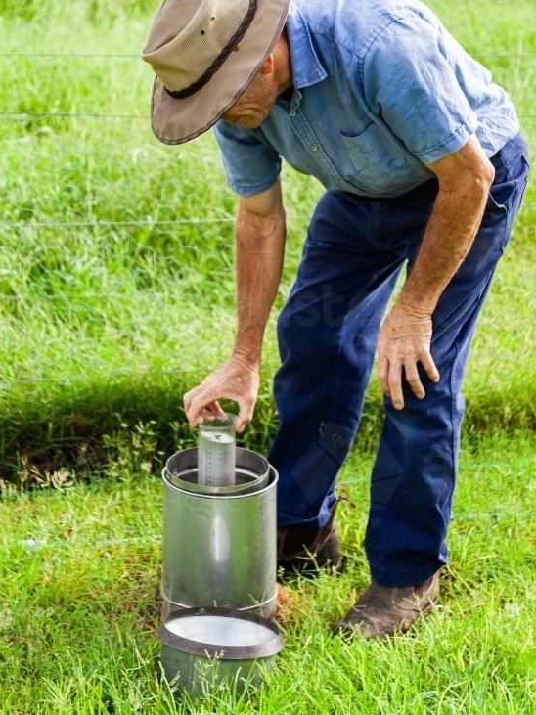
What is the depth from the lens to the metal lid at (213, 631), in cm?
254.5
